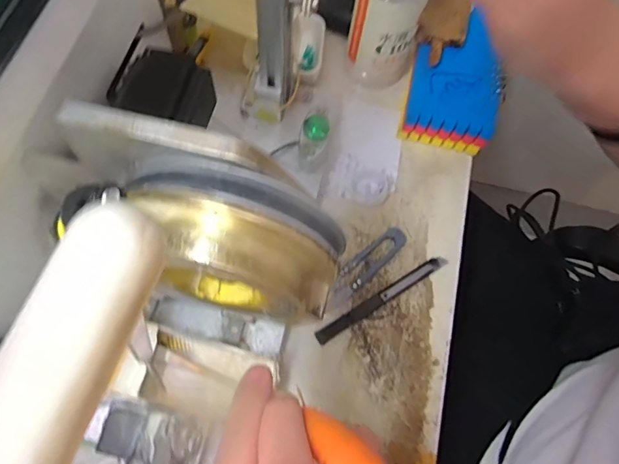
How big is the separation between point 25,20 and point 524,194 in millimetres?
1026

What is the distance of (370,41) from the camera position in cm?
39.6

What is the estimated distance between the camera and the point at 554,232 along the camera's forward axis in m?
0.533

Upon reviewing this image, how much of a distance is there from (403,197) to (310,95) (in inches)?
5.20

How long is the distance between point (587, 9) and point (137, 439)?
1.139 feet

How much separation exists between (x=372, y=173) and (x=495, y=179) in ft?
2.288

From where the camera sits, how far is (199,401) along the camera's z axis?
0.305 meters

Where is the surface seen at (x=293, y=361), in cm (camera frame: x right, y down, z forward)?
(-1.3, 10.3, 34.4)

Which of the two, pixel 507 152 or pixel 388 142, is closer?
pixel 388 142

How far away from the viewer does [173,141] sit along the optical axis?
0.586 ft

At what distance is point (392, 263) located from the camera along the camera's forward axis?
38.4 cm

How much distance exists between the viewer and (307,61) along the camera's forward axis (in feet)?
1.473

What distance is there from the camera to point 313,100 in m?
0.420

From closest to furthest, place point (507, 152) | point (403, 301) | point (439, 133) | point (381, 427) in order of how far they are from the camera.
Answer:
point (381, 427)
point (403, 301)
point (439, 133)
point (507, 152)

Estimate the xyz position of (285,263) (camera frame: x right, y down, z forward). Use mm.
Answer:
(-11, 14, 193)

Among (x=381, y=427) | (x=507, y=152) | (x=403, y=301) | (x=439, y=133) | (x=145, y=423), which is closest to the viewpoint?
(x=145, y=423)

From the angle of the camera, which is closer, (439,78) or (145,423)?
(145,423)

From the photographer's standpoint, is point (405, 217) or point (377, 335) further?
point (405, 217)

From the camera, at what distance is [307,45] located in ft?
1.485

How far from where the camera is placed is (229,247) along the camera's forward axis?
0.595 feet

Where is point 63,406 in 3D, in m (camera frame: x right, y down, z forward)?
(-0.052, 0.037, 0.088)

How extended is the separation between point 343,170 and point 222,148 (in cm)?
24.0

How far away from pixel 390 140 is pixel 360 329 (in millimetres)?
186
